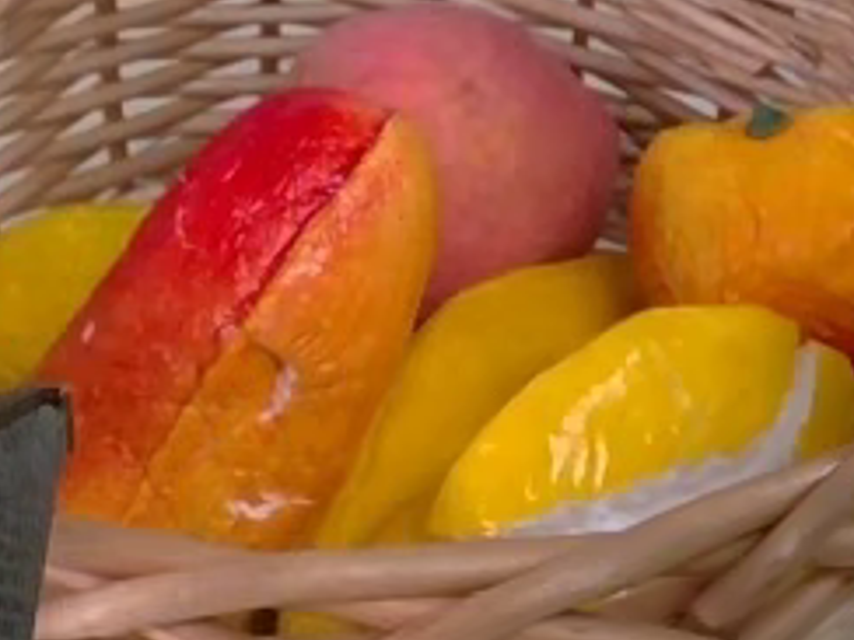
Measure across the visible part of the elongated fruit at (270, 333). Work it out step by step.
Real size ~ 4.5 cm
Edges: (120, 258), (386, 391)
Size in pixels = sqrt((386 - 120)**2 + (391 - 258)**2) = 297 px
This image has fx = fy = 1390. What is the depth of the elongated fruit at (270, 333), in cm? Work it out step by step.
Depth = focal length * real size / size in pixels = 1390 * 4.5 / 297 = 21.1 cm
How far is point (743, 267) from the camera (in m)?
0.216
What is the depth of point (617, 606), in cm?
13.0
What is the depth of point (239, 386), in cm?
19.5
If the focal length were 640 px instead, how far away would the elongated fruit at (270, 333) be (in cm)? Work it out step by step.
Depth = focal length * real size / size in pixels = 640 * 4.5 / 297 = 9.7 cm
